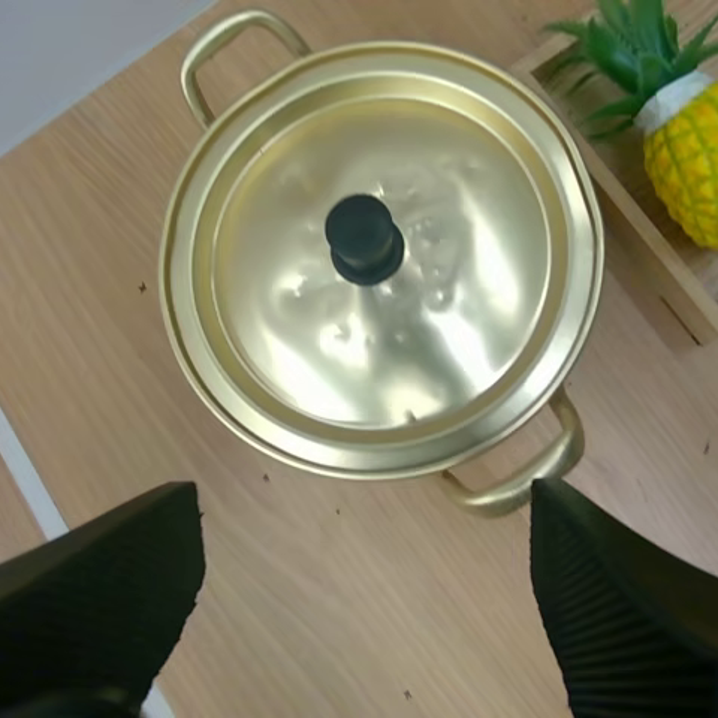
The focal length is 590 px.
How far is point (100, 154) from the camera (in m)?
0.321
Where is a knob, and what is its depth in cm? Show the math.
Position in the image: (364, 238)
Opposite edges: (340, 200), (385, 280)
Size in pixels = √((385 - 340)² + (280 - 200)²) = 92 px
Physical size ≈ 3.3 cm
Distance from the camera = focal length × physical size / size in pixels = 590 × 3.3 / 92 = 21.2 cm
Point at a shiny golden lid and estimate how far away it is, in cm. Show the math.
Position in the image: (416, 313)
Opposite edges: (165, 228), (602, 280)
Size in pixels = √((602 - 165)² + (280 - 228)²) = 440 px
Physical size ≈ 16.8 cm
Distance from the camera = focal length × physical size / size in pixels = 590 × 16.8 / 440 = 22.5 cm
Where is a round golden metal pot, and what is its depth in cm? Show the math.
Position in the image: (575, 208)
Opposite edges: (163, 235), (600, 289)
Size in pixels = √((600 - 163)² + (289 - 235)²) = 440 px
Physical size ≈ 16.8 cm
Distance from the camera = focal length × physical size / size in pixels = 590 × 16.8 / 440 = 22.5 cm
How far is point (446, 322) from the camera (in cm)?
21.5
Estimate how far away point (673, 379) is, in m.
0.274
